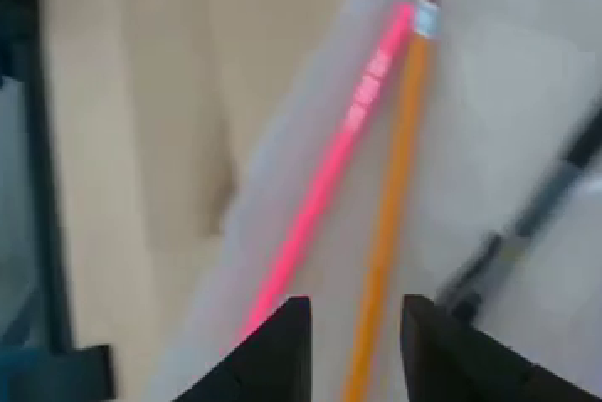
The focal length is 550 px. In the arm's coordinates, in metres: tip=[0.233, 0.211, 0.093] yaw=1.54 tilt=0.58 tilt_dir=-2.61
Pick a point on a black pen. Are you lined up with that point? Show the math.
Black pen: pixel (485, 273)
Going straight down, the gripper lands at: (416, 303)
Offset right in the picture ≈ 0.025 m
Offset up in the picture ≈ 0.011 m
Picture right, in the arm's axes = (cos(yaw), sin(yaw)) = (cos(1.54), sin(1.54)) = (0.031, 1.000)
Picture up, in the arm's axes = (-sin(yaw), cos(yaw)) = (-1.000, 0.031)
Move = offset right * picture right + offset up * picture up = 0.025 * (0.031, 1.000) + 0.011 * (-1.000, 0.031) = (-0.010, 0.025) m
Goal = tip + move = (0.233, 0.211) + (-0.010, 0.025) = (0.223, 0.236) m
Distance to move = sqrt((-0.010)^2 + 0.025^2) = 0.027 m
Lined up (within 0.02 m)? 0.027 >= 0.02, so no
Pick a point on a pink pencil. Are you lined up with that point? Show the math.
Pink pencil: pixel (338, 153)
Going straight down, the gripper lands at: (416, 303)
Offset right in the picture ≈ -0.029 m
Offset up in the picture ≈ 0.058 m
Picture right, in the arm's axes = (cos(yaw), sin(yaw)) = (cos(1.54), sin(1.54)) = (0.031, 1.000)
Picture up, in the arm's axes = (-sin(yaw), cos(yaw)) = (-1.000, 0.031)
Move = offset right * picture right + offset up * picture up = -0.029 * (0.031, 1.000) + 0.058 * (-1.000, 0.031) = (-0.059, -0.027) m
Goal = tip + move = (0.233, 0.211) + (-0.059, -0.027) = (0.174, 0.184) m
Distance to move = sqrt((-0.059)^2 + (-0.027)^2) = 0.065 m
Lined up (within 0.02 m)? 0.065 >= 0.02, so no
